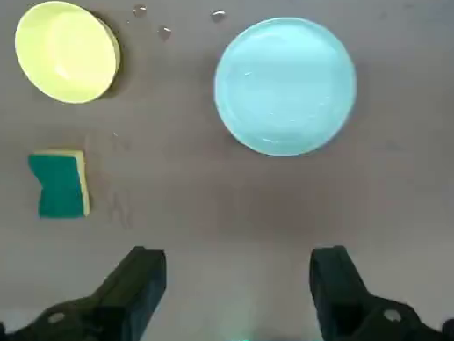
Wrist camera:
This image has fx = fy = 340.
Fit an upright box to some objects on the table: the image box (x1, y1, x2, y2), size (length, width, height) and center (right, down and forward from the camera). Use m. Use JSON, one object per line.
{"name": "yellow bowl", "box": [15, 1, 120, 103], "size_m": [0.113, 0.109, 0.044], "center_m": [-0.194, -0.147, 0.438]}

